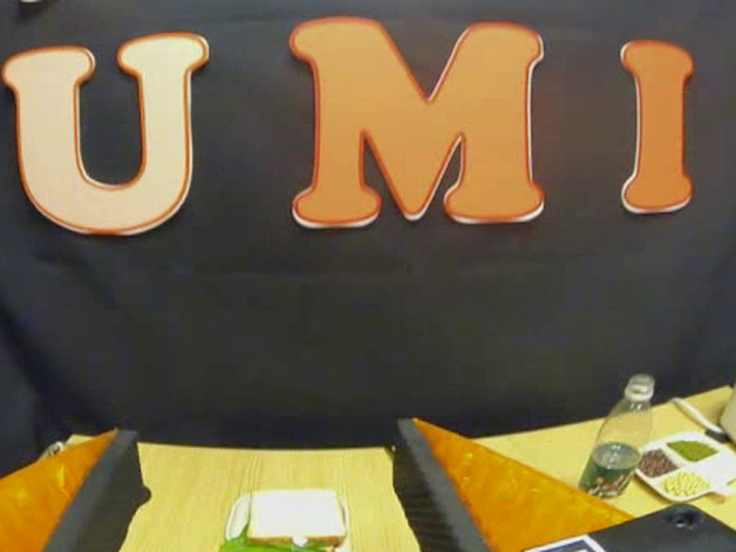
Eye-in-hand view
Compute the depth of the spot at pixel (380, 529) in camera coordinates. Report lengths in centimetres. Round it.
roughly 63 centimetres
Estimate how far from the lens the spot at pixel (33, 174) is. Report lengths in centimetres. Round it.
roughly 60 centimetres
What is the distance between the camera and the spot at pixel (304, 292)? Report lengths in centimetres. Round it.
roughly 71 centimetres
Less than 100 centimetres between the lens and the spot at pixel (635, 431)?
yes
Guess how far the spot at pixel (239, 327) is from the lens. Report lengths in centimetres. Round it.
roughly 72 centimetres
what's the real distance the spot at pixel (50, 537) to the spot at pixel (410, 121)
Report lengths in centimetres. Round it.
roughly 63 centimetres
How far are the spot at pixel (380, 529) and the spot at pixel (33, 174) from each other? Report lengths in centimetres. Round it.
roughly 72 centimetres
